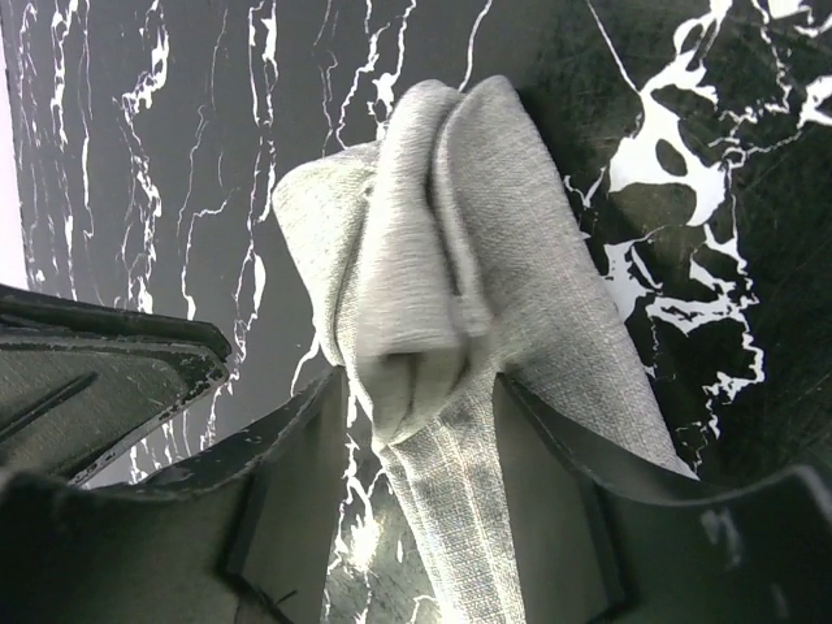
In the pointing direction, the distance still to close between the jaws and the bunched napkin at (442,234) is 1.3 cm.
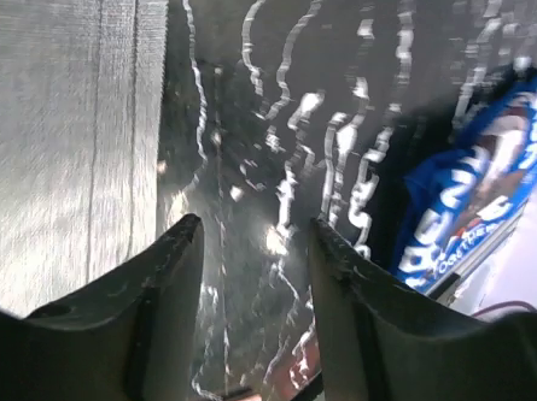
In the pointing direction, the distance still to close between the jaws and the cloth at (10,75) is 1.7 cm.
